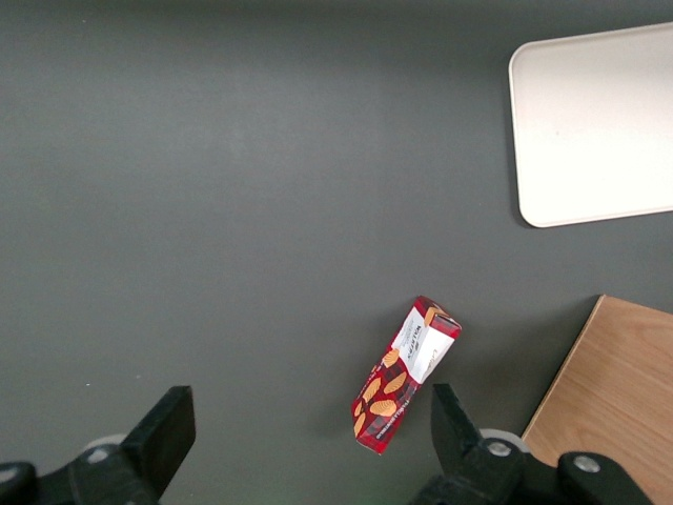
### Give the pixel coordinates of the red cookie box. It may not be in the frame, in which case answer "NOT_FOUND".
(405, 374)

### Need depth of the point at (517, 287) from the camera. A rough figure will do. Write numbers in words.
Sixty-three centimetres.

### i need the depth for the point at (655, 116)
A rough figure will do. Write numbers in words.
Sixty centimetres.

